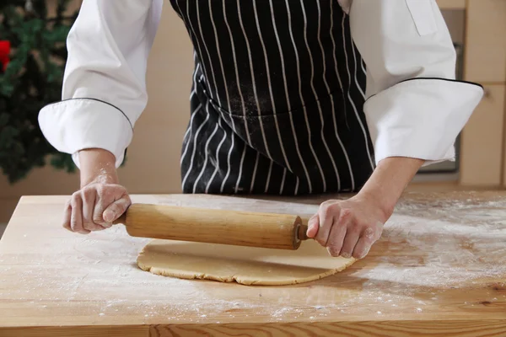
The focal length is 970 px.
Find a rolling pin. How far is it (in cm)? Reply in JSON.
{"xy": [215, 226], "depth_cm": 138.1}
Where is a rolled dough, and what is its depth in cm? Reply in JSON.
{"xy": [240, 263], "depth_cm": 139.0}
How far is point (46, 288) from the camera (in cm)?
129.4
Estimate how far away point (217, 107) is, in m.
1.736
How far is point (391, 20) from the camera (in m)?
1.413
